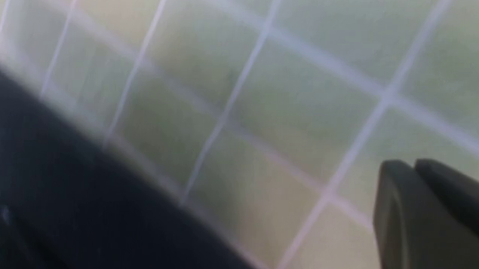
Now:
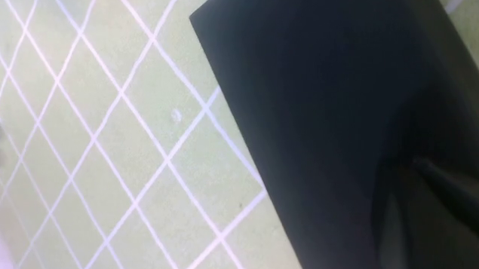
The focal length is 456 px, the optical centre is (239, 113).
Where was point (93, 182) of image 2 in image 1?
out of view
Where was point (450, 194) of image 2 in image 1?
on the gripper
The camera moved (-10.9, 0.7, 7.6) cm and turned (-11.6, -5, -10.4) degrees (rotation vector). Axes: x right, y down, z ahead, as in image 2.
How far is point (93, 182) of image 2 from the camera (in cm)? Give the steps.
Same point in image 1: out of view, so can't triangulate
Estimated depth ≈ 29.4 cm
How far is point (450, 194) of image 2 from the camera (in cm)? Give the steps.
Same point in image 1: it moves with the camera, so can't triangulate
Estimated depth ≈ 9.6 cm
